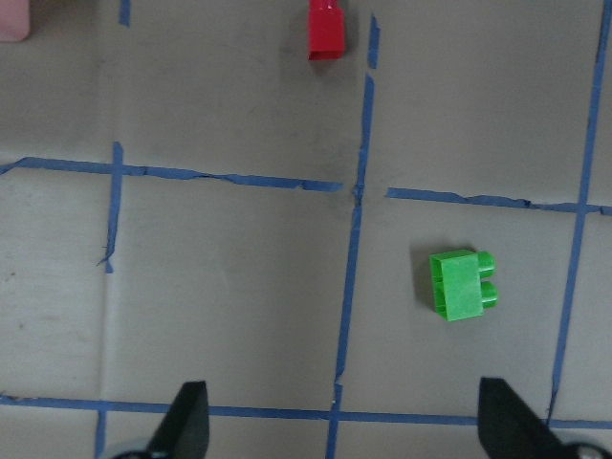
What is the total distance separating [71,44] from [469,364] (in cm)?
51.2

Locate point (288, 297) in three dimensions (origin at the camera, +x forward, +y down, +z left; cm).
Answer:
(45.7, 7.0, 2.0)

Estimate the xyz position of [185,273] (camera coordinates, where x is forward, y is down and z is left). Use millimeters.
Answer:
(446, 45, 123)

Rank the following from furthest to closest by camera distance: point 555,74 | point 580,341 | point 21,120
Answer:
1. point 580,341
2. point 555,74
3. point 21,120

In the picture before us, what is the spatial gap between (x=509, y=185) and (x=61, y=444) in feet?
1.753

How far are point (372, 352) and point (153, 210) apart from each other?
267mm

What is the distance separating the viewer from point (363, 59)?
17.19 inches

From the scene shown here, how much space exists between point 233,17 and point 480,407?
0.401m

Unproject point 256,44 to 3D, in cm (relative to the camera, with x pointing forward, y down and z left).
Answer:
(42.7, -17.8, 4.9)

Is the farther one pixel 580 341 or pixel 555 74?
pixel 580 341

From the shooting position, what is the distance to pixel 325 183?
17.58 inches

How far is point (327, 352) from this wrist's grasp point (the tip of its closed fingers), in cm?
31.4

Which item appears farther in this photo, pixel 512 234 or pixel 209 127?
pixel 512 234

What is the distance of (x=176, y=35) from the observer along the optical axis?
0.421m

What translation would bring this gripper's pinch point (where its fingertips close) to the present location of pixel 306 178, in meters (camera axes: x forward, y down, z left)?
(0.285, -0.109, 0.013)

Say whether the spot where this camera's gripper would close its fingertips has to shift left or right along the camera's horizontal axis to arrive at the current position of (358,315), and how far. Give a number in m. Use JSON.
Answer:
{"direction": "right", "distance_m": 0.040}

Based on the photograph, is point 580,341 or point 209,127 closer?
point 209,127

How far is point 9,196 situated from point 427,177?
0.411m

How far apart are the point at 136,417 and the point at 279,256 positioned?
223 millimetres

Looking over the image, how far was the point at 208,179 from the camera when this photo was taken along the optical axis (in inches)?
17.24

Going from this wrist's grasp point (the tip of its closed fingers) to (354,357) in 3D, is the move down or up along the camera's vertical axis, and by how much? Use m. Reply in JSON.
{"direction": "down", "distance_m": 0.077}

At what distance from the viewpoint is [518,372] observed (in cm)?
48.5

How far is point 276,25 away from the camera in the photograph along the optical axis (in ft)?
1.401

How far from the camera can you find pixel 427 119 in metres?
0.447

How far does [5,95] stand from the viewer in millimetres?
415

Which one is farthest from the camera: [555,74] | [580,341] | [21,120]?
[580,341]

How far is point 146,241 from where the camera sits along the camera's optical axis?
440mm
